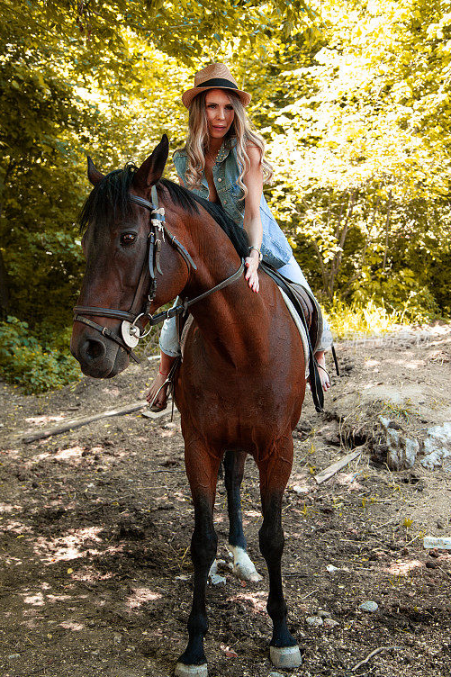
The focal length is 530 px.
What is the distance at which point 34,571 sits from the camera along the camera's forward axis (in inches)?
142

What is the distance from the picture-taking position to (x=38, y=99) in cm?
722

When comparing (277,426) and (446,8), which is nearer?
(277,426)

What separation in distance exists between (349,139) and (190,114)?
6.39 meters

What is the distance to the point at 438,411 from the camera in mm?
5303

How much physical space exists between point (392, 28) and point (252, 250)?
7134mm

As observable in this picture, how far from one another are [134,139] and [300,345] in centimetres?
809

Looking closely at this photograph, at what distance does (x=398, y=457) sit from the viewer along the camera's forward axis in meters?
4.98

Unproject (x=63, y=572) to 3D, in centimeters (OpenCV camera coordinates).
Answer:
(-110, 158, 360)

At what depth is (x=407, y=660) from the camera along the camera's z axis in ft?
8.81

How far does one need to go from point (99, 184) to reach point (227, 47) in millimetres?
8749

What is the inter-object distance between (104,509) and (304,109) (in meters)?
7.22

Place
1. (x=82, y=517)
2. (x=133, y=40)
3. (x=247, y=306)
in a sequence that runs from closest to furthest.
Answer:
(x=247, y=306) < (x=82, y=517) < (x=133, y=40)

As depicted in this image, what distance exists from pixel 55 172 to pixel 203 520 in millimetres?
7492

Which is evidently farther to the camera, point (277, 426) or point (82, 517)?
point (82, 517)

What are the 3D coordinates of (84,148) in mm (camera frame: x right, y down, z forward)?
(-2308, -3108, 8689)

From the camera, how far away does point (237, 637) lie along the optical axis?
291 cm

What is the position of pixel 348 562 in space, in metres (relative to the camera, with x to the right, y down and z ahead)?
(0.86, 1.56, 3.70)

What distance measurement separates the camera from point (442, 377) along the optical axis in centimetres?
624

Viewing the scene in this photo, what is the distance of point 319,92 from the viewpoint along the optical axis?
9.20 meters

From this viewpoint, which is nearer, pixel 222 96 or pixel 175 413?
pixel 222 96

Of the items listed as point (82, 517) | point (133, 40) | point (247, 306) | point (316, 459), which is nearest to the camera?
point (247, 306)

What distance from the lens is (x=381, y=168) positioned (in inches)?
314
